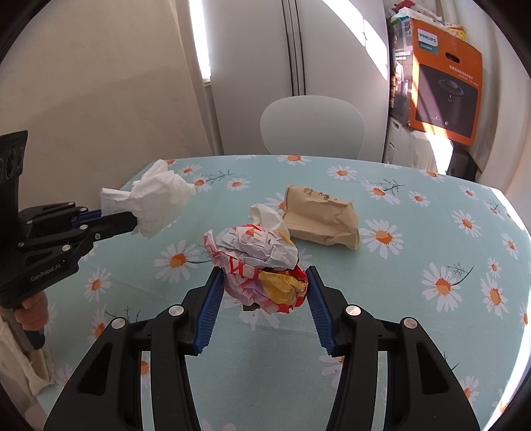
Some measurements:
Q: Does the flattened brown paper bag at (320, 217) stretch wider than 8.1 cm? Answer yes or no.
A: No
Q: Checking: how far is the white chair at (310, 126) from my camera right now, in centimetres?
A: 68.3 cm, roughly.
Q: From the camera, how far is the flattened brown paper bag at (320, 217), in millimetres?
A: The flattened brown paper bag at (320, 217) sits about 200 mm away.
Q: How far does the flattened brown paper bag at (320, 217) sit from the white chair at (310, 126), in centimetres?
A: Roughly 60.9 cm in a straight line.
